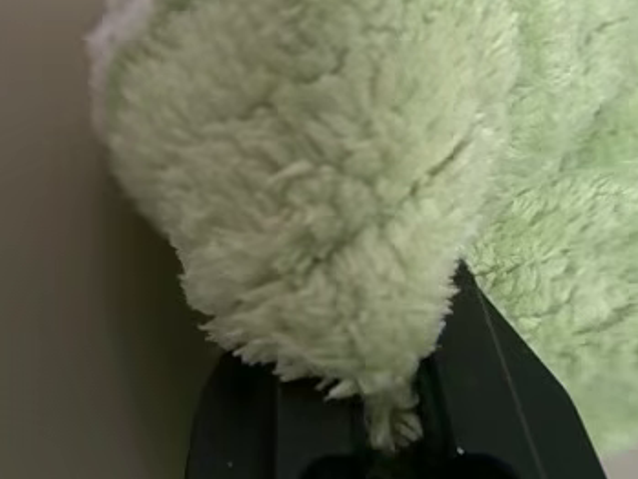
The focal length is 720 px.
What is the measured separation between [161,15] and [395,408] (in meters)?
0.042

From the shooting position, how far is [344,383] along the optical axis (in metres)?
0.063

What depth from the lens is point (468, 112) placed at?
6.4 cm

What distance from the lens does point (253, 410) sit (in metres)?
0.063

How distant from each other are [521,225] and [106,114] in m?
0.052

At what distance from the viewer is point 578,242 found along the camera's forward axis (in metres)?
0.094

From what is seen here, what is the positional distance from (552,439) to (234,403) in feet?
0.089

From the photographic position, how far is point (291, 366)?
0.206 ft

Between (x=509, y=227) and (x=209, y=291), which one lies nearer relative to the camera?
(x=209, y=291)

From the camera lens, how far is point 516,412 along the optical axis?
6.4 centimetres

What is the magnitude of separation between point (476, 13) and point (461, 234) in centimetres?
2.3

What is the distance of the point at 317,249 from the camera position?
0.061m

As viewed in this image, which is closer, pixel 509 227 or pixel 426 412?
pixel 426 412

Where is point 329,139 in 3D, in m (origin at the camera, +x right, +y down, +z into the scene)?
(0.001, -0.008, 0.060)

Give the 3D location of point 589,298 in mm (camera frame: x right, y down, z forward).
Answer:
(35, 8, 96)

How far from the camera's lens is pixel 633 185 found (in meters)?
0.097

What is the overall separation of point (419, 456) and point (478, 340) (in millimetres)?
12

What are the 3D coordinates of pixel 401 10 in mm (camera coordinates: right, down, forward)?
(7, -20, 61)

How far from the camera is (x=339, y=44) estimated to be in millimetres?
60

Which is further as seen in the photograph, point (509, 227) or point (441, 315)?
point (509, 227)
